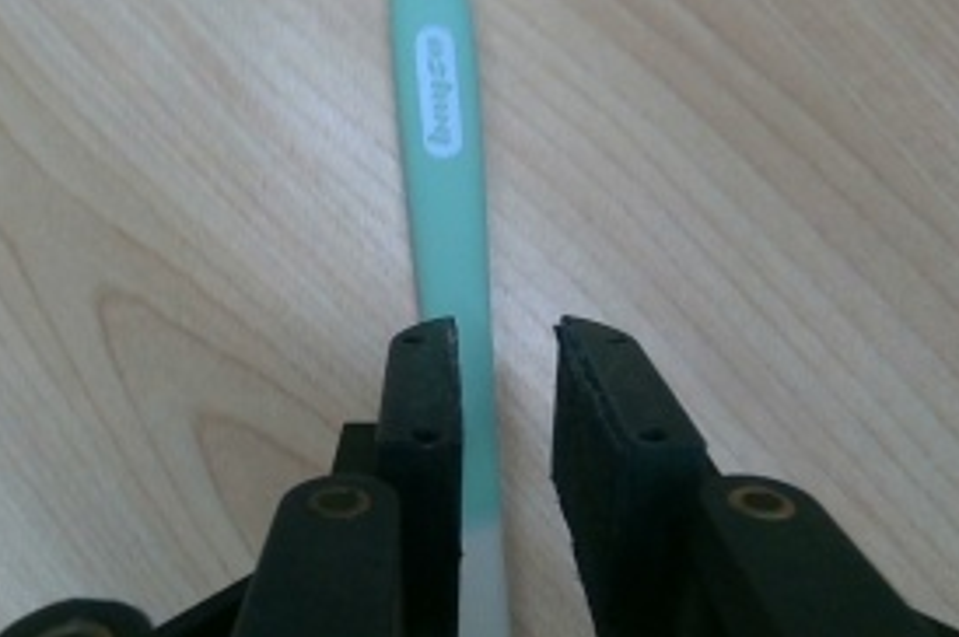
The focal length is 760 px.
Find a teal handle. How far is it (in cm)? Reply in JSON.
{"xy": [435, 85], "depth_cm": 13.6}
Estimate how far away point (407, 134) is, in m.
0.137
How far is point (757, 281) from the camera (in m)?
0.141
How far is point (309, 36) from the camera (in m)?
0.141
